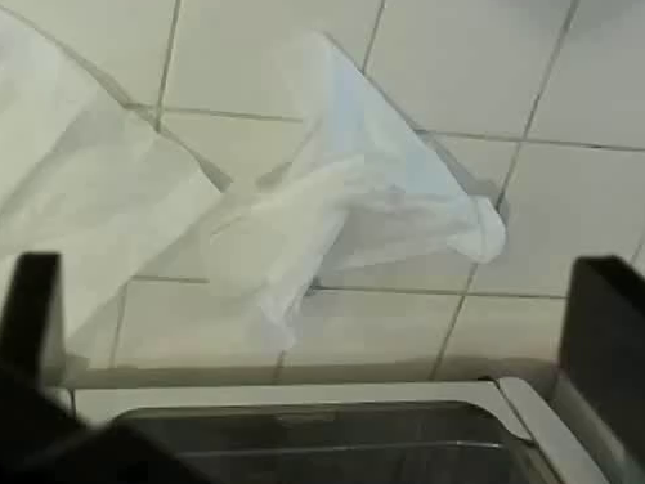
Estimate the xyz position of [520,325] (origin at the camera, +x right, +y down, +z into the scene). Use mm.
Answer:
(130, 55, 680)

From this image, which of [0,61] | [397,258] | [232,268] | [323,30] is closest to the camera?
[0,61]

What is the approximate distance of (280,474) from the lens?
569 millimetres

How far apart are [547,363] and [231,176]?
11.40 inches

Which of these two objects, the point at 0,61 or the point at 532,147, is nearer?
the point at 0,61

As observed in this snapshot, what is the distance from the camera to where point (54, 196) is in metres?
0.513

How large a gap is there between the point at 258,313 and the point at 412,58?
0.604 feet

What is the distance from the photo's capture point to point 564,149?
0.608m

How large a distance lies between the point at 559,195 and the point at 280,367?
207 millimetres

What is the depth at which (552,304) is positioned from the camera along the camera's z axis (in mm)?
678

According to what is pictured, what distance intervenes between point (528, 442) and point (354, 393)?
0.357 feet

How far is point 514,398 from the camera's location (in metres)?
0.662

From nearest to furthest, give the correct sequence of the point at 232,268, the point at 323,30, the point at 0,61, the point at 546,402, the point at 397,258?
the point at 0,61, the point at 323,30, the point at 232,268, the point at 397,258, the point at 546,402

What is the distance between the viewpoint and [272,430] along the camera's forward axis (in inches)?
23.14

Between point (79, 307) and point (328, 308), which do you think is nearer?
point (79, 307)

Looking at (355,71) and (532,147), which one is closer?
(355,71)

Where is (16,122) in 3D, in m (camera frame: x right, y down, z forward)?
(-0.162, -0.063, 0.481)

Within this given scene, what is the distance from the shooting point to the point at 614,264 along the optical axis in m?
0.164

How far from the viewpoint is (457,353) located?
676 mm

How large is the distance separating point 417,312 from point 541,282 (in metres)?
0.085

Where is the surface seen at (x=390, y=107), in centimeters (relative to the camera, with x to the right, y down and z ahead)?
(3.7, -7.6, 54.4)

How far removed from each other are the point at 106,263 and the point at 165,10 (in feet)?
0.492

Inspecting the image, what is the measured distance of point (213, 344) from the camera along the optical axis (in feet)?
1.988
